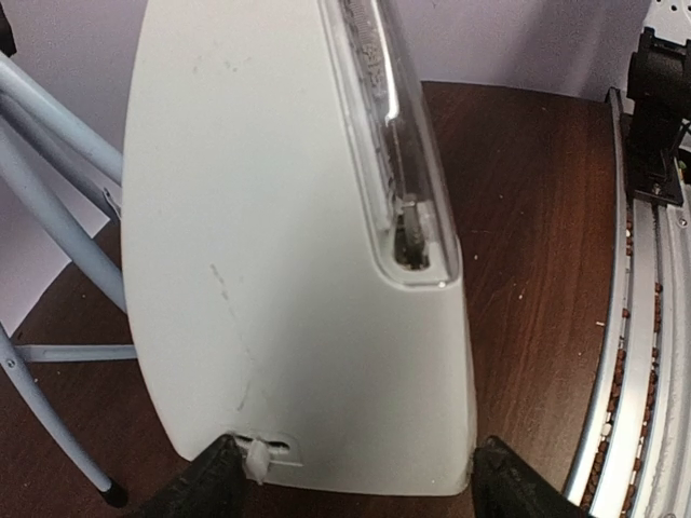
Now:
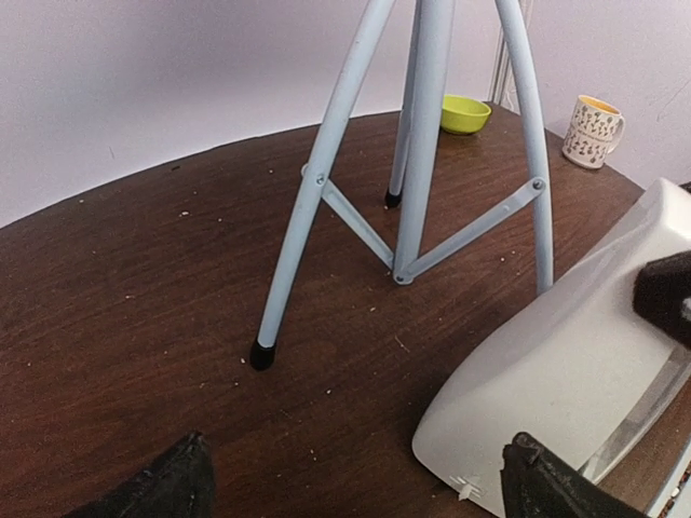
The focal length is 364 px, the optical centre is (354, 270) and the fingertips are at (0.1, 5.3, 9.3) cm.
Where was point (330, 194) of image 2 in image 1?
[46, 353]
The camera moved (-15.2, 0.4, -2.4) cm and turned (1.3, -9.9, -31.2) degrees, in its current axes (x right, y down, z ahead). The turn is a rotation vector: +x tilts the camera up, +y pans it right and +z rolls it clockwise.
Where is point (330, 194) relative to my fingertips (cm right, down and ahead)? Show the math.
Match in image 1: (46, 353)
Lens distortion: too large to triangulate
Depth by eye ≈ 22.8 cm
Right of the camera = (x − centre x) × depth / focal length = (330 − 354) × 22.8 / 364 = -1.5 cm
Down from the camera = (y − centre y) × depth / focal length = (194 − 270) × 22.8 / 364 = -4.8 cm
From the fingertips = (right, down, depth) − fingertips = (-1.5, -4.8, 22.8) − (0.1, 5.3, 9.3) = (-1.6, -10.1, 13.5) cm
Between the fingers? no
